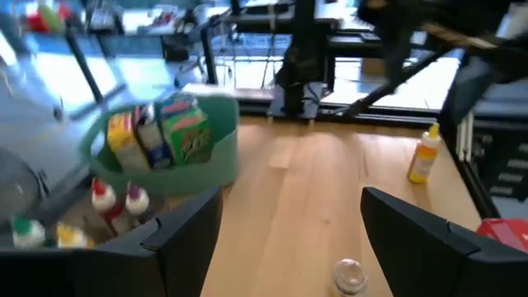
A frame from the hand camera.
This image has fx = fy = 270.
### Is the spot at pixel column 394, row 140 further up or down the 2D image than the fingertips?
The spot at pixel column 394, row 140 is further up in the 2D image.

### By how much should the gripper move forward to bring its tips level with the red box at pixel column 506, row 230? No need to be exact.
About 13 cm along the axis.

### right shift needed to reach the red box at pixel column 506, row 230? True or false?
True

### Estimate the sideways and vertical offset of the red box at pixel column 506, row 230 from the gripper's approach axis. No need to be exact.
Move 23 cm right and 11 cm down.

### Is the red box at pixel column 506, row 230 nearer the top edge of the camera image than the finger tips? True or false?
False.

